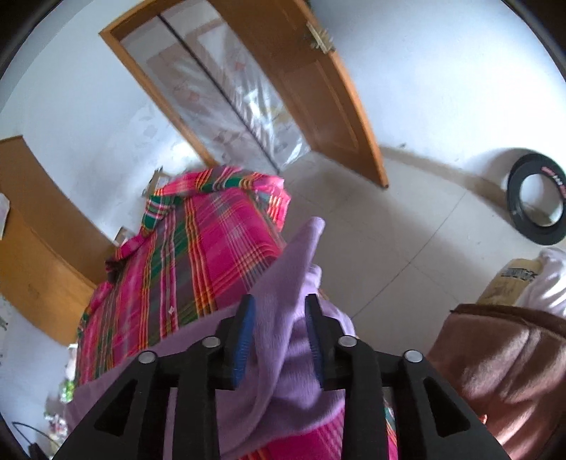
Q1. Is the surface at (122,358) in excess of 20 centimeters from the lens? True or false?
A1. true

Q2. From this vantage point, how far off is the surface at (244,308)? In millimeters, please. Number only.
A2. 105

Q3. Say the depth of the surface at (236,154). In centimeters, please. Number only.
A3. 183.7

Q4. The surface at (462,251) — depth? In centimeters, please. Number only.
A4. 74.3

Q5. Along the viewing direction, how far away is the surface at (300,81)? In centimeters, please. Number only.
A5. 113.6

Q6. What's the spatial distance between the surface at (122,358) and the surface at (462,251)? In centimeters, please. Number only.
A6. 121.9

